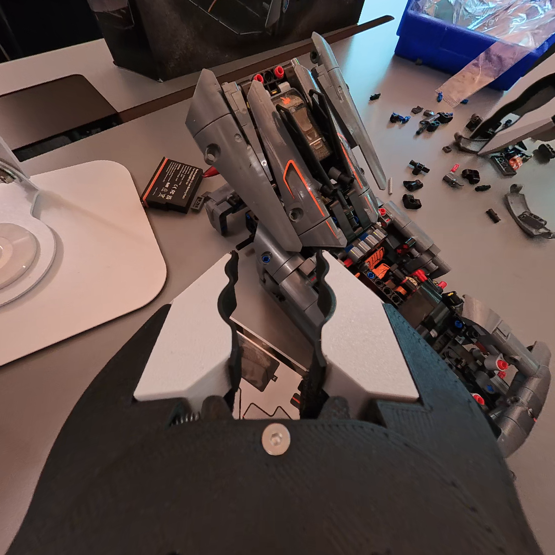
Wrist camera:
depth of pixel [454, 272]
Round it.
22 cm
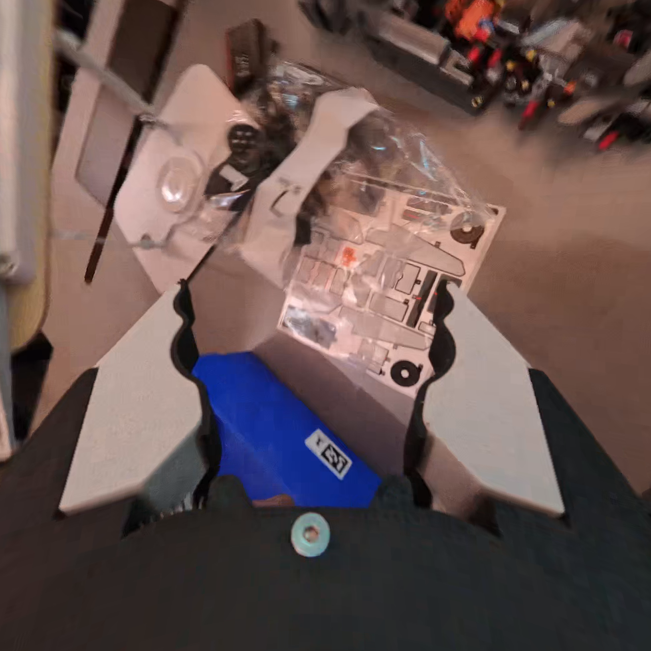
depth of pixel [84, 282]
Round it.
47 cm
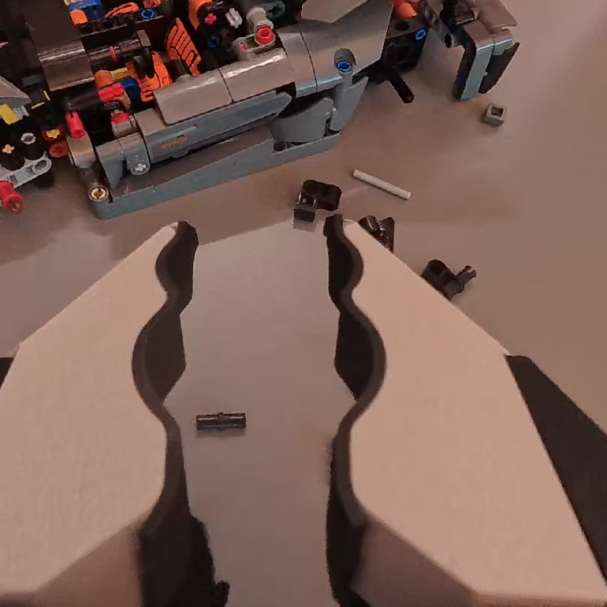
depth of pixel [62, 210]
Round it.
24 cm
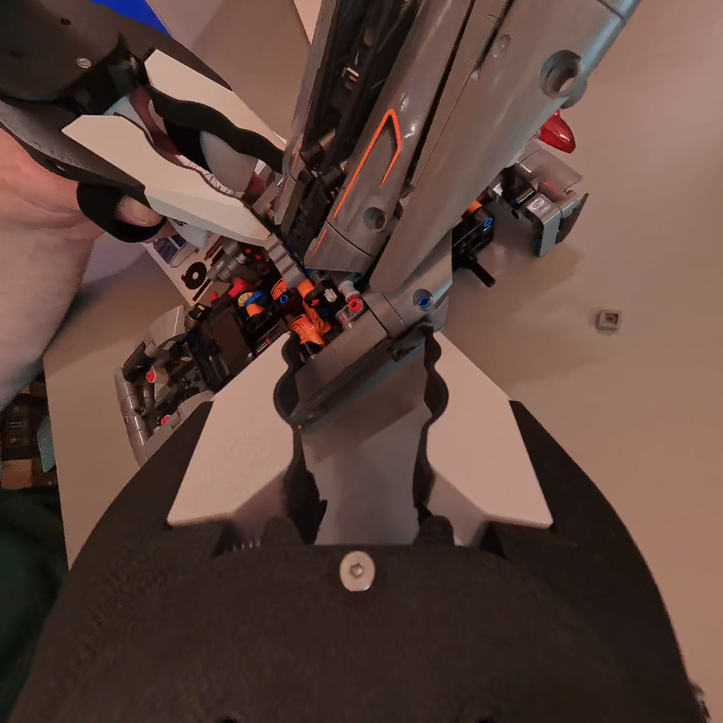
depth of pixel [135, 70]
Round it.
16 cm
